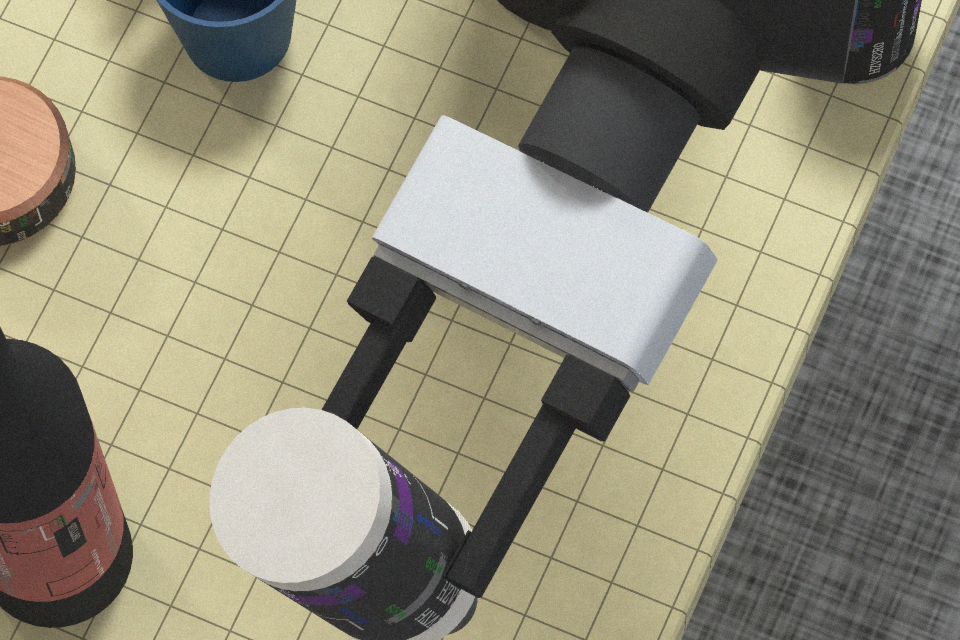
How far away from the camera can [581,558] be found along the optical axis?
1.757 meters

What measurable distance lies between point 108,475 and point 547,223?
35.1 centimetres

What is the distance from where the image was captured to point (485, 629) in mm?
1744

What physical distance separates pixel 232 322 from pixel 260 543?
50.2 cm

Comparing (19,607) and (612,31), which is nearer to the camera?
(612,31)

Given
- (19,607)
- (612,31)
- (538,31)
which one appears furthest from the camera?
(538,31)

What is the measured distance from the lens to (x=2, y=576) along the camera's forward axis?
1.689m

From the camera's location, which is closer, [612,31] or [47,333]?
[612,31]

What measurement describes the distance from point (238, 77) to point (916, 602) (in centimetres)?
79.6

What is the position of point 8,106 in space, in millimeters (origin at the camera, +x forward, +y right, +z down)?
(1826, -243, -110)

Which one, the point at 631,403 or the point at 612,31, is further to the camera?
the point at 631,403

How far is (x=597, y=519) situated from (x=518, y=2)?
0.285 meters

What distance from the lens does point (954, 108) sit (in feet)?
8.528

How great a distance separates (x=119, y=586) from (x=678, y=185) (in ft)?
1.167

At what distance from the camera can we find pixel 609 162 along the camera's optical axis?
1.403m

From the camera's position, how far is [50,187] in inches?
71.27

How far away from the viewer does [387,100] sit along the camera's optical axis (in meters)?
1.861

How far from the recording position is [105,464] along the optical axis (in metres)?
1.669

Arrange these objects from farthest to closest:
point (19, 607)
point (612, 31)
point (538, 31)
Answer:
point (538, 31)
point (19, 607)
point (612, 31)

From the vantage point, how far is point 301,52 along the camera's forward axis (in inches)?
73.76

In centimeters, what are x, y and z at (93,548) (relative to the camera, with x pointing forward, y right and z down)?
(168.4, -18.4, 10.9)

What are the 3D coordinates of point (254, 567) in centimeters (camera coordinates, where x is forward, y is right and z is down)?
(131.8, -8.4, 9.2)

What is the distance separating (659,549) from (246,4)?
374 mm
